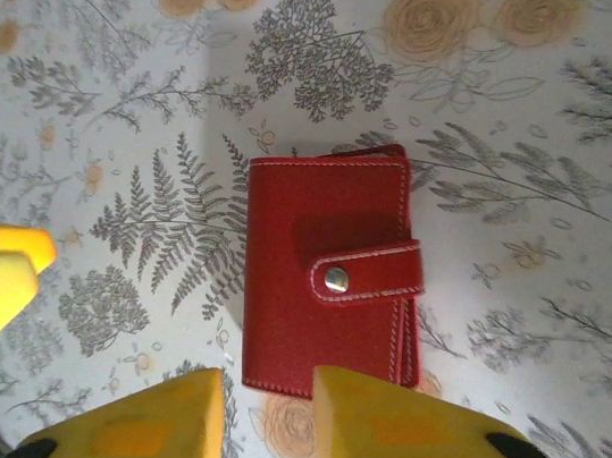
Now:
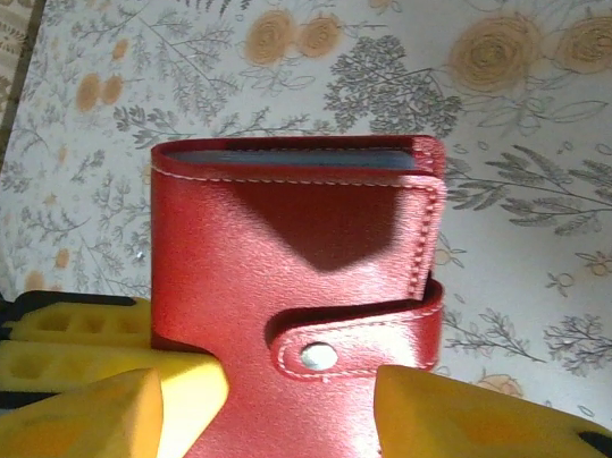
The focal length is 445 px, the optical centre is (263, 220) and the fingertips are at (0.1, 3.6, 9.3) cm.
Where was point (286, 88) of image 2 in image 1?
[204, 46]
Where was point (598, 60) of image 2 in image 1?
[537, 33]
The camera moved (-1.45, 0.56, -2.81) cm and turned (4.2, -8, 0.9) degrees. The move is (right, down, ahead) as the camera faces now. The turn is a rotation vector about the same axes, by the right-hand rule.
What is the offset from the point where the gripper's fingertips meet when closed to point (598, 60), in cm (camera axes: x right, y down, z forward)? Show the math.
Match in image 1: (537, 33)
Lens distortion: too large to triangulate
Estimated depth ≈ 19.2 cm
Right of the camera ≈ 14.7 cm
Down from the camera ≈ -7.0 cm
Offset = (right, down, depth) - fingertips = (14.7, -7.0, 19.2) - (0.1, 3.6, 9.3) = (14.6, -10.6, 9.9) cm
Would the fingertips close on that exact spot? no
